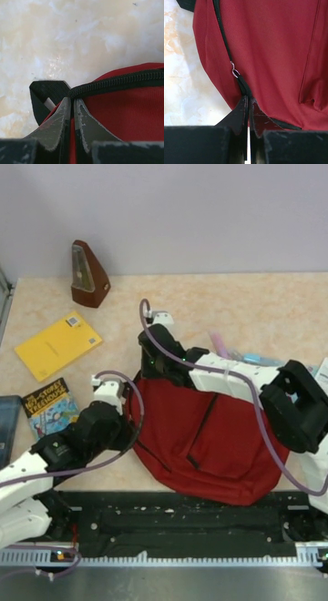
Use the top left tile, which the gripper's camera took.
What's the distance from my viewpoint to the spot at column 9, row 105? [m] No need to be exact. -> 0.24 m
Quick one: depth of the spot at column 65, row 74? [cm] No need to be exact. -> 22 cm
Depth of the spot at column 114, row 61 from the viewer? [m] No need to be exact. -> 0.20 m
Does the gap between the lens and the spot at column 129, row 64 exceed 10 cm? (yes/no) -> yes
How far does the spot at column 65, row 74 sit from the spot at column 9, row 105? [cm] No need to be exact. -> 8 cm
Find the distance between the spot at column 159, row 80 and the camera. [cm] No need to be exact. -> 17 cm
